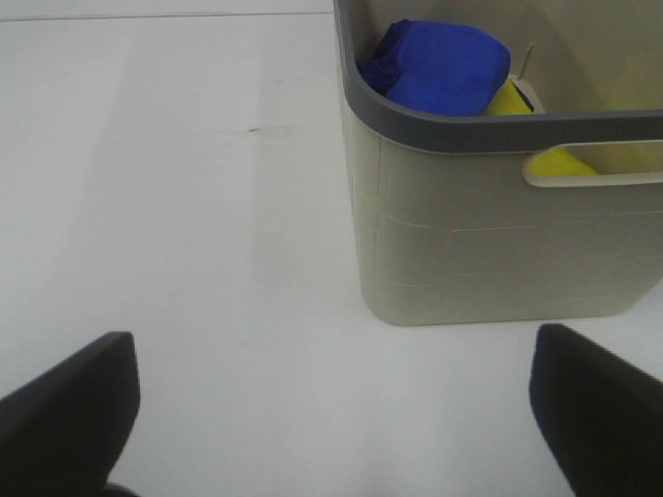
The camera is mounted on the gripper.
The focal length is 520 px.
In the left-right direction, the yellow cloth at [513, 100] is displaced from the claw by 180 millimetres right.
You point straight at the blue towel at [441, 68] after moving 100 millimetres right and 43 millimetres up.
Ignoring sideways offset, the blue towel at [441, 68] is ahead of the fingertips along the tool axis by 356 millimetres.
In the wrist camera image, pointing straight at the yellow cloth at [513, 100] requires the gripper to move up.
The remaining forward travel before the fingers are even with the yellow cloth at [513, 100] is 399 millimetres.
